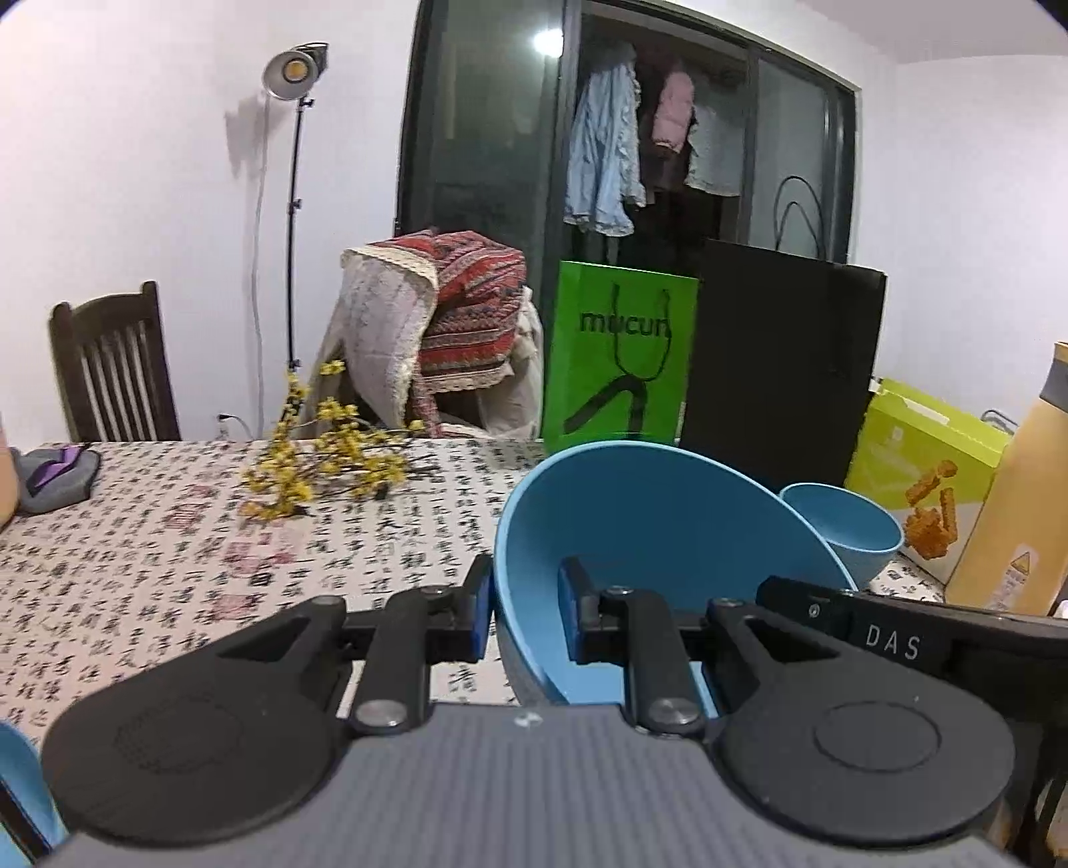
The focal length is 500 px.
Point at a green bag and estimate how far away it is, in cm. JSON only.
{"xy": [625, 324], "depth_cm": 62.8}
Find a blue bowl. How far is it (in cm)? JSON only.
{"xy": [858, 529], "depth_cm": 49.2}
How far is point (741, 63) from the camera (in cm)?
193.2
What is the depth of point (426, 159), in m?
1.796
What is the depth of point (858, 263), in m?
2.307
